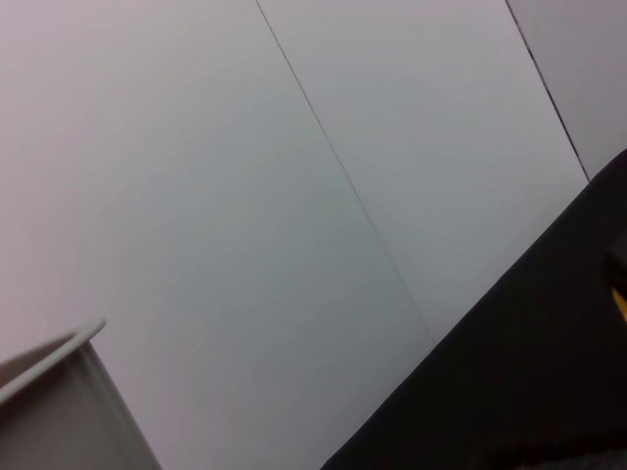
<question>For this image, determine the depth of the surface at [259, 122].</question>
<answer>About 0.492 m</answer>
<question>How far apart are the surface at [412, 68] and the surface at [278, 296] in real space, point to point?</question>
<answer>About 0.286 m</answer>
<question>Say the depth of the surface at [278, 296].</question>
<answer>About 0.468 m</answer>
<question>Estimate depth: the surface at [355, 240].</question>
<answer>About 0.518 m</answer>
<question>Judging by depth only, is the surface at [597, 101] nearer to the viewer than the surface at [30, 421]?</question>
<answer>Nope</answer>
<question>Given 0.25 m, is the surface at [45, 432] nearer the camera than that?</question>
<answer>Yep</answer>
